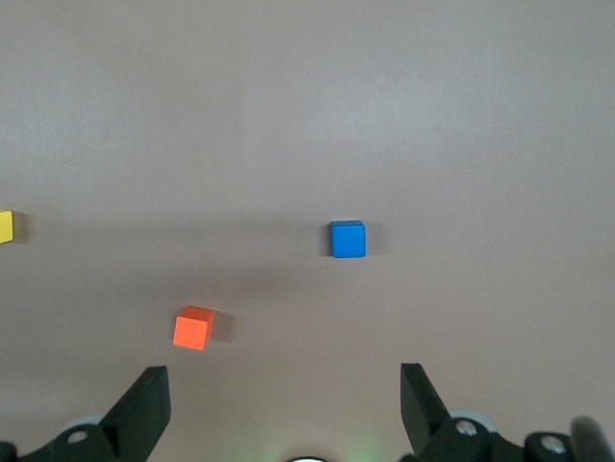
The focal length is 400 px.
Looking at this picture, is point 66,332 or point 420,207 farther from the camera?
point 66,332

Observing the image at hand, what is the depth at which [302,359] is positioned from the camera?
680mm

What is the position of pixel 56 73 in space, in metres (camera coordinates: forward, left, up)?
(0.607, 0.390, 0.244)

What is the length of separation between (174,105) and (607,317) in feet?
2.58

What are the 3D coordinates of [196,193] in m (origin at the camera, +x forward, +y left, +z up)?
(0.635, 0.179, 0.061)

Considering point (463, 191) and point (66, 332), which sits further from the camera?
point (66, 332)

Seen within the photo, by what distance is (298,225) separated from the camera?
640 mm

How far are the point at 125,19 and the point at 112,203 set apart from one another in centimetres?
28.2

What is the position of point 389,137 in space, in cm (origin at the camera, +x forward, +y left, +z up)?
(60.9, -12.7, 14.6)

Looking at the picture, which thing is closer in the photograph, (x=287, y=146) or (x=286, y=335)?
(x=287, y=146)

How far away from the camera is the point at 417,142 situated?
609 millimetres

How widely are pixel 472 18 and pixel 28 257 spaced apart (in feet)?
2.65

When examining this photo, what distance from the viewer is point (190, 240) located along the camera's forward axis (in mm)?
650

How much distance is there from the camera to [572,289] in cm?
64.2

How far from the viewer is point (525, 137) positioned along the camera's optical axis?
0.60 meters

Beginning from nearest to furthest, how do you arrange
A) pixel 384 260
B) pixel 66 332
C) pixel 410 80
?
pixel 410 80, pixel 384 260, pixel 66 332

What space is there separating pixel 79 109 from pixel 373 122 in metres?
0.46

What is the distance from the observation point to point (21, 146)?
629mm

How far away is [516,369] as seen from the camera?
672 mm

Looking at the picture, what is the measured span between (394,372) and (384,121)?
1.380 ft

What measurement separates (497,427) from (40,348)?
0.82 m

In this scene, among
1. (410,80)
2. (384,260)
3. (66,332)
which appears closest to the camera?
(410,80)

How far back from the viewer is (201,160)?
2.052ft
